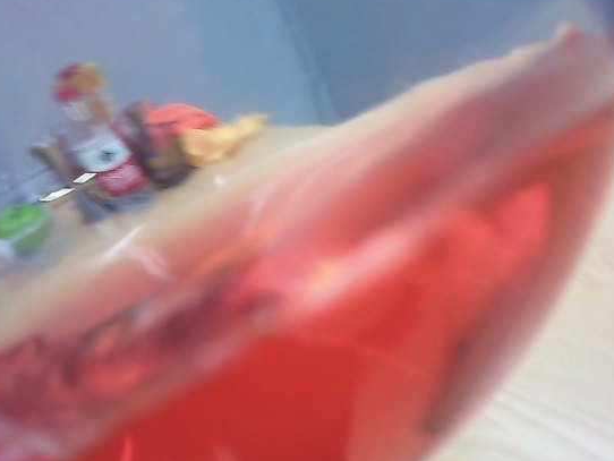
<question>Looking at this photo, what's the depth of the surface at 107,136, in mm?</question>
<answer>980 mm</answer>
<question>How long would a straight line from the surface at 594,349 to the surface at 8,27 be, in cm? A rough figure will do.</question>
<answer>115 cm</answer>
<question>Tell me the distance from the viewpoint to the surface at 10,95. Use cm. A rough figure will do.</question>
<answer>105 cm</answer>
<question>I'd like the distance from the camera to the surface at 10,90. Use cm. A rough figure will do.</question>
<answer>105 cm</answer>
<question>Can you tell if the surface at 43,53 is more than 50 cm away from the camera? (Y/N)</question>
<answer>Y</answer>
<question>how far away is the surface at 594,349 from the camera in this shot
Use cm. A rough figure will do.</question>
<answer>32 cm</answer>
